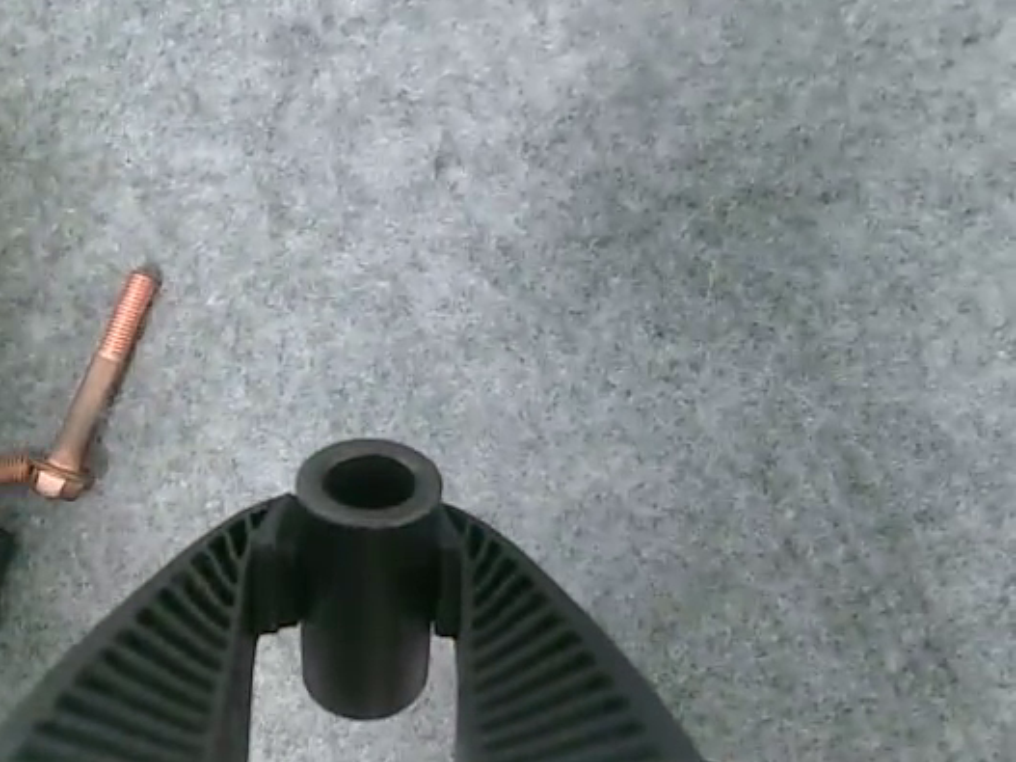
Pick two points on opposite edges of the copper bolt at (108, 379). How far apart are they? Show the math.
Real size ~ 7.3 cm
Edge pixels: (50, 497), (157, 283)
Apparent size = sqrt((157 - 50)**2 + (497 - 283)**2) = 239 px
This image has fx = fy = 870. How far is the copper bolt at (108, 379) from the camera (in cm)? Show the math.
Distance = focal length * real size / apparent size = 870 * 7.3 / 239 = 26.6 cm
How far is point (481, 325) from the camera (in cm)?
25.6
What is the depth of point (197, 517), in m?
0.270
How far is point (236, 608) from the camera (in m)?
0.105
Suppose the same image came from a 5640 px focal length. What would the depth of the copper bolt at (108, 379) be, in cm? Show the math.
Distance = focal length * real size / apparent size = 5640 * 7.3 / 239 = 172.3 cm
